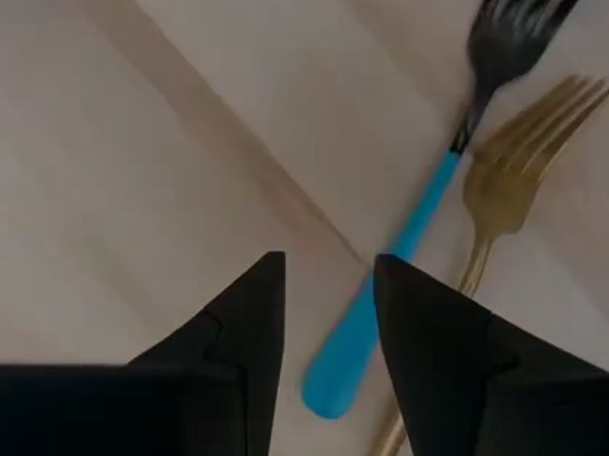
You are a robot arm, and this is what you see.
left/right distance from the fingertips to the gold fork seen at [513, 158]
right: 5.7 cm
I need the approach-axis distance from the fingertips to the gold fork seen at [513, 158].
around 4.4 cm
How far are the pincers' tips from the blue-handled fork seen at [516, 24]?
around 9.5 cm
